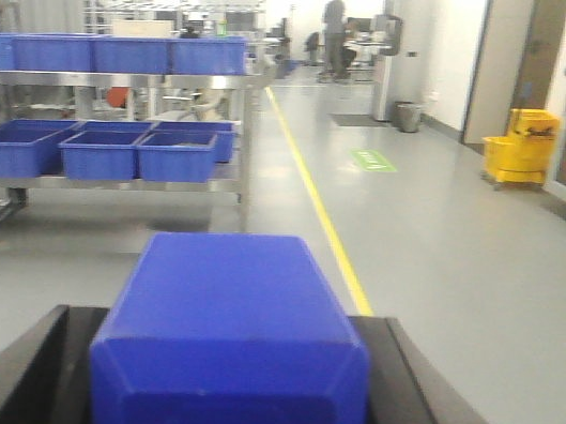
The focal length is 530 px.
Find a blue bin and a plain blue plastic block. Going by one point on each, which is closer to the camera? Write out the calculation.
Blue bin: at (170, 155), depth ~ 240.9 cm
Plain blue plastic block: at (229, 358), depth ~ 7.8 cm
Compare the depths: 7.8 < 240.9
Closer to the camera: plain blue plastic block
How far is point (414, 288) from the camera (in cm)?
233.4
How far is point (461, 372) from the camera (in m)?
1.785
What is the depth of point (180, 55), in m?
2.365
